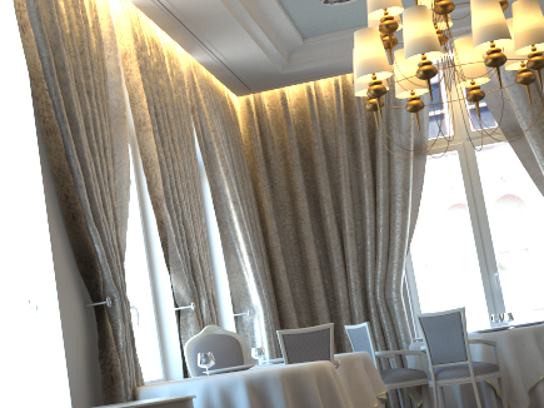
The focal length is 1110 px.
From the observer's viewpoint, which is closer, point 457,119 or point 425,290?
point 457,119

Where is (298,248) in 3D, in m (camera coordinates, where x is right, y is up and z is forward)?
(0.31, -0.54, 13.56)

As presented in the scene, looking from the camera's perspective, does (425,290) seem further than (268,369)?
Yes

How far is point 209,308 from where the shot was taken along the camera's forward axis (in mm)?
10150

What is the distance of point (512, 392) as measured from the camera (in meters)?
11.2

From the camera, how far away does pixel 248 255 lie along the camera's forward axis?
12007mm

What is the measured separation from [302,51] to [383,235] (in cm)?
232

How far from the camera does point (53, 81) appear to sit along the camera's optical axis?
7368 millimetres

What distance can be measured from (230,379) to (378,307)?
19.6 feet

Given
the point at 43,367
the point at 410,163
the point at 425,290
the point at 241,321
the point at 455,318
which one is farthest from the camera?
the point at 425,290

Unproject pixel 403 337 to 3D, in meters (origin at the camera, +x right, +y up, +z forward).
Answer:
(1.46, -1.51, 12.86)

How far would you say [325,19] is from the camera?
471 inches

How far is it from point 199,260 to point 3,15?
353 centimetres

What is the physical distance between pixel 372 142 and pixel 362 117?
0.35m

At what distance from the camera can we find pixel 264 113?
1373 centimetres

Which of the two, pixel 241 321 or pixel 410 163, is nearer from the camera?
pixel 241 321

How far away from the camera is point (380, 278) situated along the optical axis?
13.0 meters

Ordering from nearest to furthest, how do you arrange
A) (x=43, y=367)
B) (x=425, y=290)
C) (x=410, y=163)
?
(x=43, y=367) < (x=410, y=163) < (x=425, y=290)

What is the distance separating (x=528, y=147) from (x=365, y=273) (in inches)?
91.9

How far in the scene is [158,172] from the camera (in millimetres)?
9571

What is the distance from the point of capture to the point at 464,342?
10.6 metres

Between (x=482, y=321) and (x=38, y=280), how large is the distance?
13.5m

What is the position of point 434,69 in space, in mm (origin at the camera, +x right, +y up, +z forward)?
(1090, 913, 7737)
